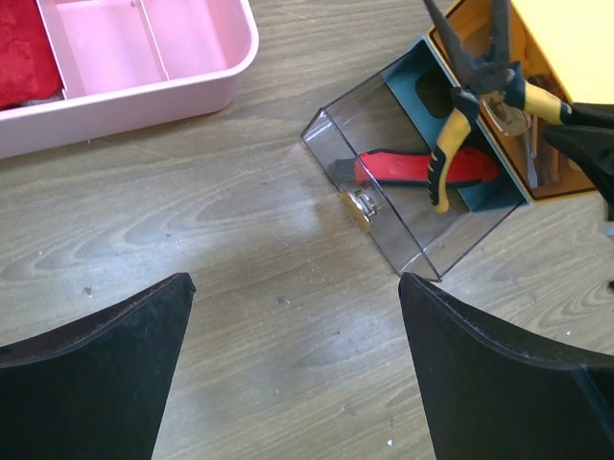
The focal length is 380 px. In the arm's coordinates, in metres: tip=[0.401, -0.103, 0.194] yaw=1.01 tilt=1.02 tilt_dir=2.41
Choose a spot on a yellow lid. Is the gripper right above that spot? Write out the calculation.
Yellow lid: pixel (572, 31)
Spot straight below the gripper: (246, 282)
Error right in the picture ≈ 0.189 m
Error up in the picture ≈ 0.159 m
Picture right, in the arm's axes = (cos(yaw), sin(yaw)) = (cos(1.01), sin(1.01)) = (0.532, 0.847)
Picture up, in the arm's axes = (-sin(yaw), cos(yaw)) = (-0.847, 0.532)
Move = error right * picture right + error up * picture up = 0.189 * (0.532, 0.847) + 0.159 * (-0.847, 0.532) = (-0.034, 0.245) m
Target = tip + move = (0.401, -0.103) + (-0.034, 0.245) = (0.367, 0.142) m
Distance to move = sqrt((-0.034)^2 + 0.245^2) = 0.247 m
Lined up (within 0.02 m)? 0.247 >= 0.02, so no
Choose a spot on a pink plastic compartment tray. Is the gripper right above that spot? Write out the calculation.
Pink plastic compartment tray: pixel (144, 62)
Spot straight below the gripper: (246, 282)
Error right in the picture ≈ -0.087 m
Error up in the picture ≈ 0.178 m
Picture right, in the arm's axes = (cos(yaw), sin(yaw)) = (cos(1.01), sin(1.01)) = (0.532, 0.847)
Picture up, in the arm's axes = (-sin(yaw), cos(yaw)) = (-0.847, 0.532)
Move = error right * picture right + error up * picture up = -0.087 * (0.532, 0.847) + 0.178 * (-0.847, 0.532) = (-0.197, 0.021) m
Target = tip + move = (0.401, -0.103) + (-0.197, 0.021) = (0.204, -0.082) m
Distance to move = sqrt((-0.197)^2 + 0.021^2) = 0.198 m
Lined up (within 0.02 m)? 0.198 >= 0.02, so no
